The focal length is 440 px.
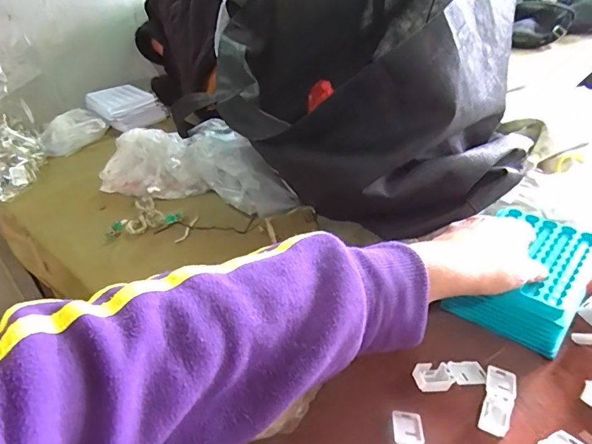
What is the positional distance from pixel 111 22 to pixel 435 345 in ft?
2.724

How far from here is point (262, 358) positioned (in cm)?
22.3

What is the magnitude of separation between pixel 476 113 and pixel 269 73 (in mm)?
328

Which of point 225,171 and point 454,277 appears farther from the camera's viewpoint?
point 225,171

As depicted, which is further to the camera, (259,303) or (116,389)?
(259,303)

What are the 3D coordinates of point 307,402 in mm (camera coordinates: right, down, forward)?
(8, 138, 338)

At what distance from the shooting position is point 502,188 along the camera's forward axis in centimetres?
43.6

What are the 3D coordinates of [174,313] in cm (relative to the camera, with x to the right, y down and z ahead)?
(-5.8, 4.4, 20.8)

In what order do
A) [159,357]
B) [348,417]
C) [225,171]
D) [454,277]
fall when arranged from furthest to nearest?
1. [225,171]
2. [348,417]
3. [454,277]
4. [159,357]

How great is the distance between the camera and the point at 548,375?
0.363 meters

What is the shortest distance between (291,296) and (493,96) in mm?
291

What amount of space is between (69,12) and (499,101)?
70.0 centimetres

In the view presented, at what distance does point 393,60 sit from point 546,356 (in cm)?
26.8

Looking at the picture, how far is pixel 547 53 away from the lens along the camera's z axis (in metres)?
0.989

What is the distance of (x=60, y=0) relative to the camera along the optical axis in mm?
709

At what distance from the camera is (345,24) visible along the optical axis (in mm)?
653

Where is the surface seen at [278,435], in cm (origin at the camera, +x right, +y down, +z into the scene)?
(-1.3, 15.5, 32.0)

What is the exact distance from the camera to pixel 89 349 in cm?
18.0

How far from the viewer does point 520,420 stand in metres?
0.327

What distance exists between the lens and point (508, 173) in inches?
16.98

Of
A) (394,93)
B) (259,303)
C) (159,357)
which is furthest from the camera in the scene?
(394,93)

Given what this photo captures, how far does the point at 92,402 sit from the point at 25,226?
436 mm
